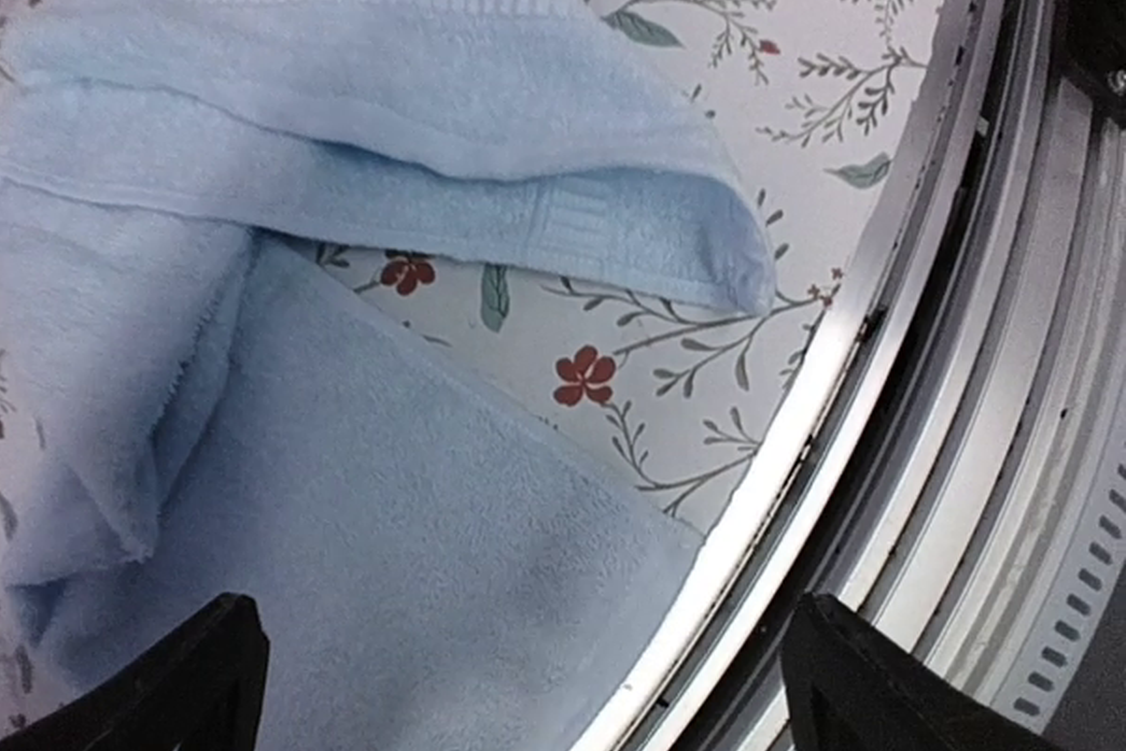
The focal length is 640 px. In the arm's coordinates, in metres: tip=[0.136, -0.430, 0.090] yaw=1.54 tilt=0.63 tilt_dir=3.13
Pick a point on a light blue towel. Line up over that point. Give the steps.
Light blue towel: at (286, 55)
Spot straight below the gripper: (529, 548)
Error right in the image ≈ -0.078 m
Error up in the image ≈ 0.153 m
Image right, in the arm's axes = (cos(yaw), sin(yaw)) = (cos(1.54), sin(1.54)) = (0.031, 1.000)
Image up, in the arm's axes = (-sin(yaw), cos(yaw)) = (-1.000, 0.031)
Move = error right × image right + error up × image up = -0.078 × (0.031, 1.000) + 0.153 × (-1.000, 0.031) = (-0.155, -0.073) m
New position = tip + move = (0.136, -0.430) + (-0.155, -0.073) = (-0.019, -0.503) m
Distance to move = √((-0.155)² + (-0.073)²) = 0.171 m
Lined up before moving (within 0.02 m)? 0.171 ≥ 0.02, so no
